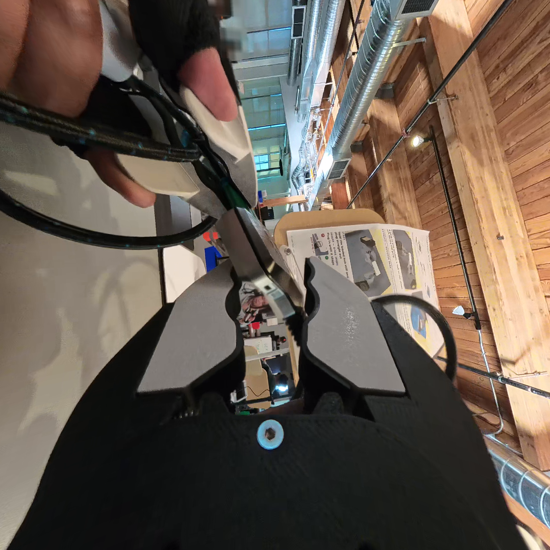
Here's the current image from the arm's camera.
how much deeper in the frame is point [380, 96] than point [3, 305]
Report lengths in feet. Reply in plain English.
=> From the viewpoint, point [380, 96] is farther than point [3, 305] by approximately 11.2 feet.
Is point [239, 186] less than 1.1 feet from the camera? Answer yes or no.
=> Yes
the camera and point [363, 0] less than 4 feet apart? Answer yes or no.
=> No
Which is more close to camera, point [127, 492] or point [335, 170]? Reply in plain English.
=> Comparing how far point [127, 492] and point [335, 170] are from the camera, the nearer is point [127, 492].
How far does point [487, 401] lie from the point of view of this shot, in feet? Reply in plain English.
=> Point [487, 401] sits 8.6 feet from the camera.
What's the as-the-crow-flies distance from point [487, 401] to point [380, 96], in feet? Reply in plain English.
=> The straight-line distance between point [487, 401] and point [380, 96] is 14.2 feet.
Please determine how far apart point [363, 0] and point [3, 305] are. Report lengths in feet. Reply in plain English.
=> As the crow flies, point [363, 0] to point [3, 305] is 16.5 feet.
